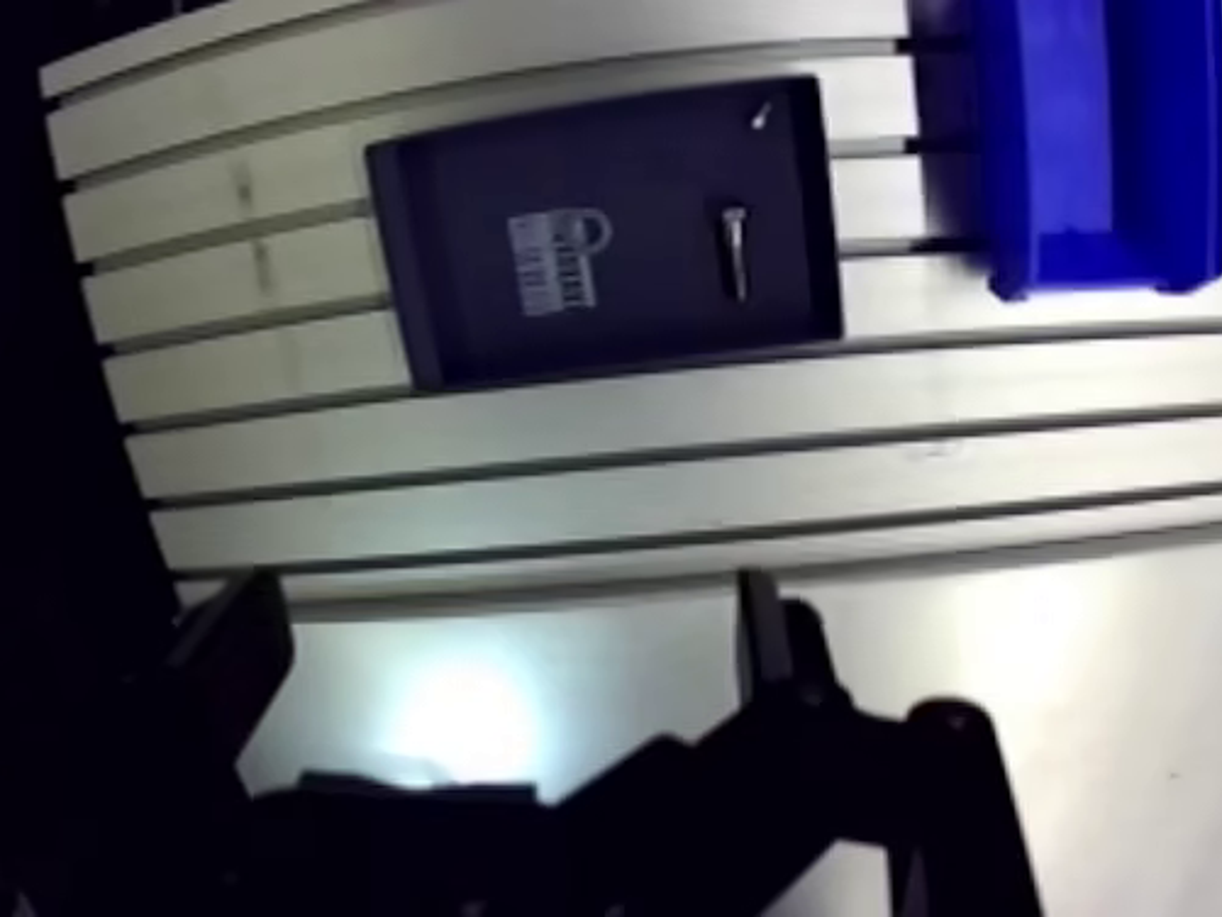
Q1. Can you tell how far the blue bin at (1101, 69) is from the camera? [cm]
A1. 39.6 cm

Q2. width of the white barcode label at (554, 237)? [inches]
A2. 1.5 in

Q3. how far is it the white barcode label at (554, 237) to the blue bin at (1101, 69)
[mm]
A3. 286 mm

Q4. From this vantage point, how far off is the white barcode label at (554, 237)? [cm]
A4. 43.7 cm

